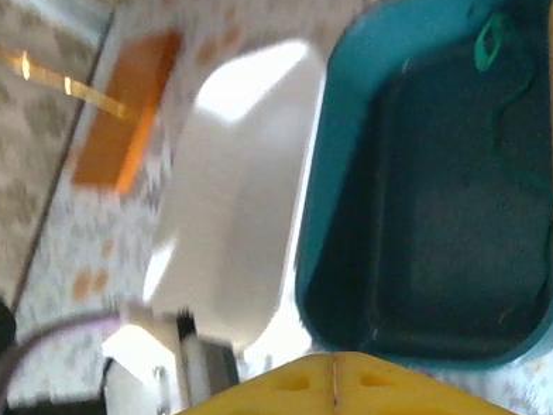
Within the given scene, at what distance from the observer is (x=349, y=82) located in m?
0.400

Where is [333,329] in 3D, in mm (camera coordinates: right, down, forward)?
(35, 74, 342)

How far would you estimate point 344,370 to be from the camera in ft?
0.272

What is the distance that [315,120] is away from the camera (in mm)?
379

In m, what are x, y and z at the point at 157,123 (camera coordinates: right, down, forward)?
(-0.141, -0.101, 0.667)

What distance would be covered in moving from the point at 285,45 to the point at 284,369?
1.238ft

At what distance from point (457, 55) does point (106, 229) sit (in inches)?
17.77

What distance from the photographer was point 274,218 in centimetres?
47.3

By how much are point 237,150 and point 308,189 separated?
7.30 inches

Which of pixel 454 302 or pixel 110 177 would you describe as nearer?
pixel 454 302

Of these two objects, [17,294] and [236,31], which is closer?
[236,31]

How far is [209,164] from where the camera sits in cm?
52.2

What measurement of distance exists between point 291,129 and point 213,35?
0.220 meters

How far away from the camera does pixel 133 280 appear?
1.947 feet

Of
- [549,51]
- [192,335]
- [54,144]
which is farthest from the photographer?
[54,144]

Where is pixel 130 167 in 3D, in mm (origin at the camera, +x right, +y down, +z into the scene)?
(-169, -48, 656)

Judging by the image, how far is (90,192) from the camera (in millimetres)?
723

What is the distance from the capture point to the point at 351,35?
38.5 centimetres

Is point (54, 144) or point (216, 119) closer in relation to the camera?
point (216, 119)

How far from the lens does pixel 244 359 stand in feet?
1.473

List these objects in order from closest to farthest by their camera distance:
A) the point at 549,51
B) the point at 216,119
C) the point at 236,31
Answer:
the point at 549,51 < the point at 216,119 < the point at 236,31

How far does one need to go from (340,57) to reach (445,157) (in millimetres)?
104

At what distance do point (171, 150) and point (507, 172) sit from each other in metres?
0.392
